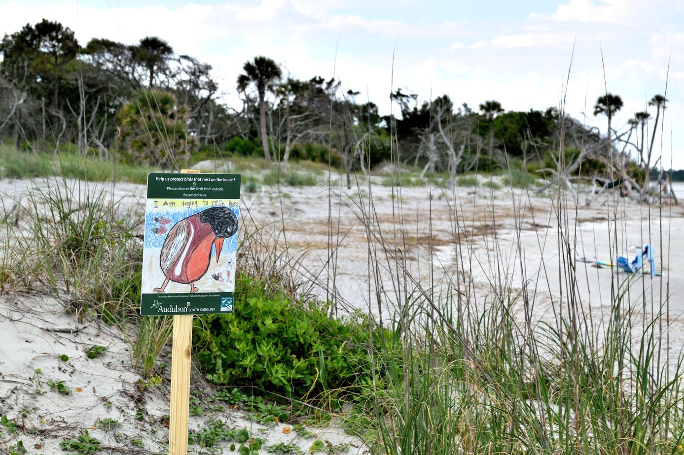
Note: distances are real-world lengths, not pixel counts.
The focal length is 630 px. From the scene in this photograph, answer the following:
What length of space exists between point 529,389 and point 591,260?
7742mm

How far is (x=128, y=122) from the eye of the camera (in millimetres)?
18153

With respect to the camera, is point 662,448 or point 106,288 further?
point 106,288

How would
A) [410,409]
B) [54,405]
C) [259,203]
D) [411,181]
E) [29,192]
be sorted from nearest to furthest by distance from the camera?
[410,409]
[54,405]
[29,192]
[259,203]
[411,181]

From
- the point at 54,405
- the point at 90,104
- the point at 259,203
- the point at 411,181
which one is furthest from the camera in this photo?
the point at 90,104

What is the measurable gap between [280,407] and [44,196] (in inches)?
84.1

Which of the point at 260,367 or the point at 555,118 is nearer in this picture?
the point at 260,367

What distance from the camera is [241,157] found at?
81.7 ft

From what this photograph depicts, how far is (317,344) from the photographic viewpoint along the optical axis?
369 cm

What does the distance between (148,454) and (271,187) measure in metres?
12.7

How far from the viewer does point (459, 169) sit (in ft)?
110

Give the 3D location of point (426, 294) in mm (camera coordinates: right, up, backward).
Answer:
(350, -277, -2626)

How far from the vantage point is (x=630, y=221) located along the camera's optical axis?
17108 millimetres

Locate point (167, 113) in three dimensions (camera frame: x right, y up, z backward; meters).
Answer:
(-4.77, 3.12, -17.42)

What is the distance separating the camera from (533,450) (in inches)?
82.7

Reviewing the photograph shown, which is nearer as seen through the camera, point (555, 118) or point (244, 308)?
point (244, 308)

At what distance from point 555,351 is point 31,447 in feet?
8.79

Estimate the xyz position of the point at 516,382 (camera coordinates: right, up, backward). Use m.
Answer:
(0.74, -0.66, -2.67)

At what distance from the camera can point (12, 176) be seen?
9.99 m

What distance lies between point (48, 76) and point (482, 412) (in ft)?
100

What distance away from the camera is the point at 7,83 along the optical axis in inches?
995

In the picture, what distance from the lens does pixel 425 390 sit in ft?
8.03

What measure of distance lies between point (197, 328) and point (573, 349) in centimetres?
229
